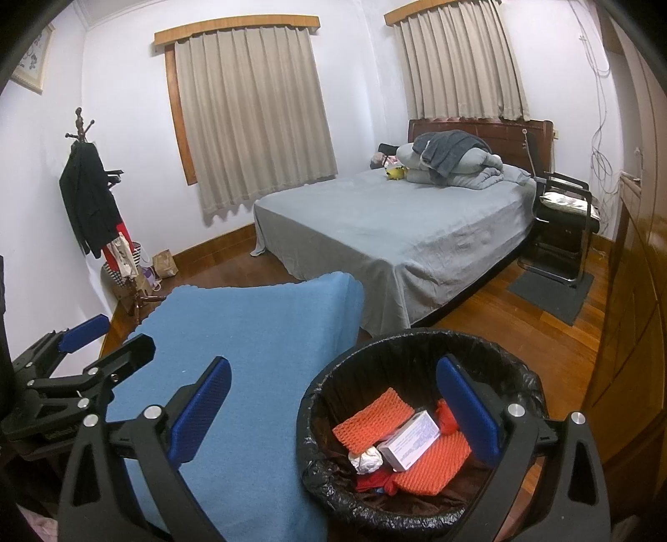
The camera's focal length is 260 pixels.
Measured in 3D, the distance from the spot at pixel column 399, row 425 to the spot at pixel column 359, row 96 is 3.56 m.
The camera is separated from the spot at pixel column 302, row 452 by 0.27 m.
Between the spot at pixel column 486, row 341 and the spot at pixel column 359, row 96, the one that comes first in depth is the spot at pixel column 486, row 341.
